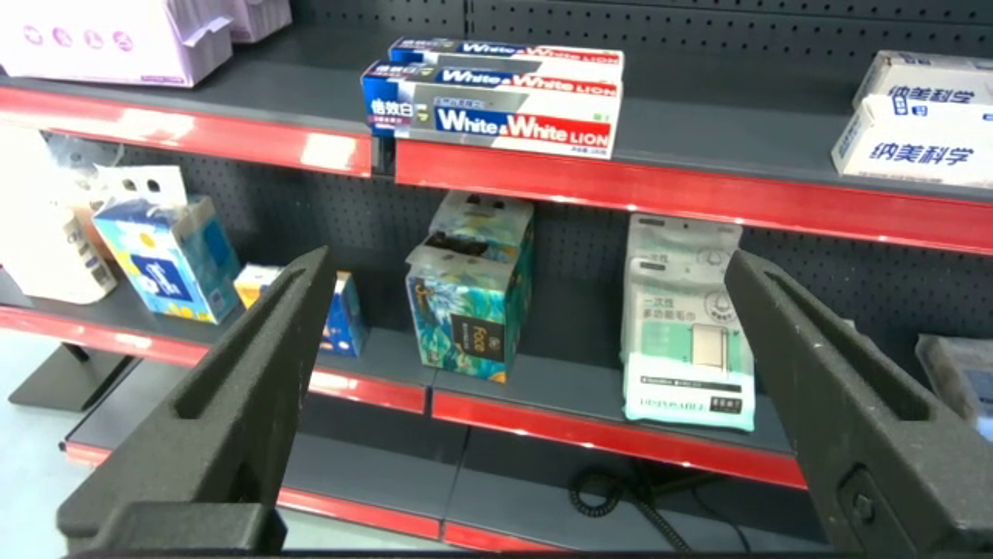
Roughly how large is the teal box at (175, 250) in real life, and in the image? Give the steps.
Real size ≈ 20.5 cm
Endpoints: (143, 199), (220, 321)
Size in the image = sqrt((220 - 143)^2 + (321 - 199)^2) = 144 px
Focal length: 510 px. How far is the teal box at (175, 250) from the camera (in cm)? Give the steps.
Distance = focal length * real size / size in the image = 510 * 20.5 / 144 = 72.6 cm
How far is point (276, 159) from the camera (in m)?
0.49
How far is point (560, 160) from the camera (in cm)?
44.8
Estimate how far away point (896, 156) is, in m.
0.41
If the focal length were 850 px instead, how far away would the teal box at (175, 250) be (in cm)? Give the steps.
Distance = focal length * real size / size in the image = 850 * 20.5 / 144 = 121.0 cm
